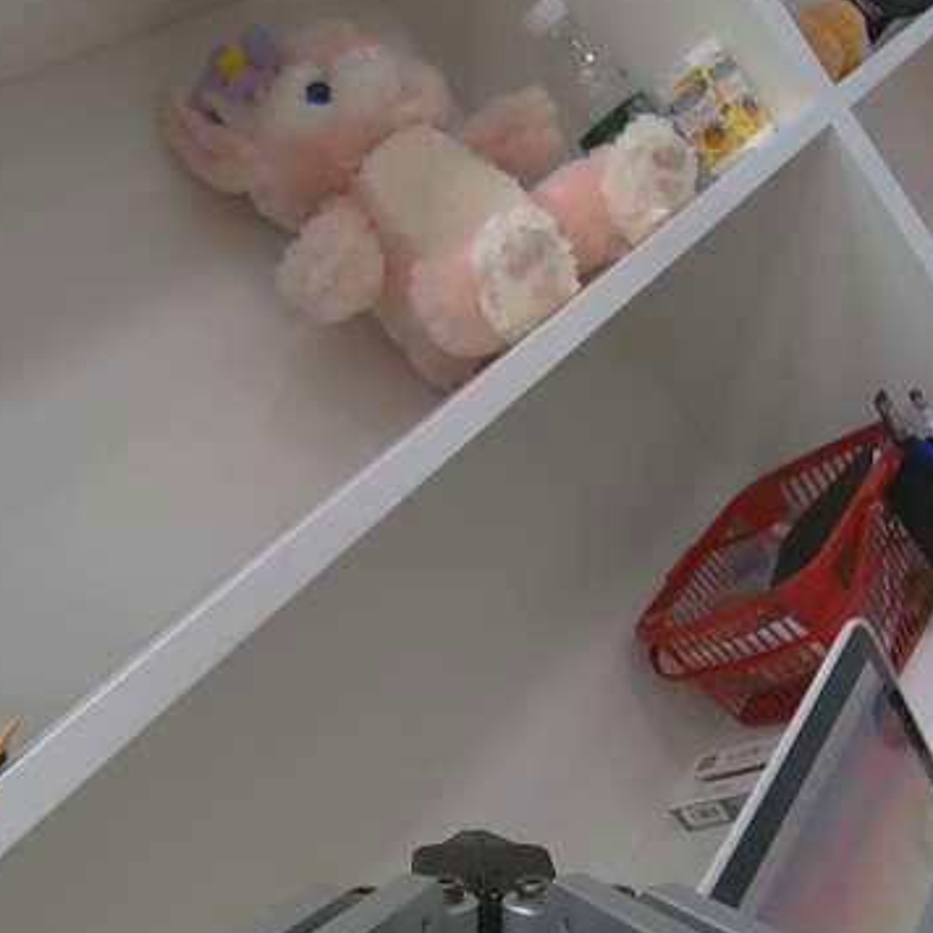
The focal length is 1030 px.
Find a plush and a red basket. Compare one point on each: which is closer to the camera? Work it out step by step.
Plush: at (425, 192), depth: about 64.1 cm
Red basket: at (750, 648), depth: about 71.9 cm
Compare the depths: 64.1 < 71.9
Closer to the camera: plush
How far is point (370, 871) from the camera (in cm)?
63.7
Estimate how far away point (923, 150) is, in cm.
140.0
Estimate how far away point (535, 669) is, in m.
0.751
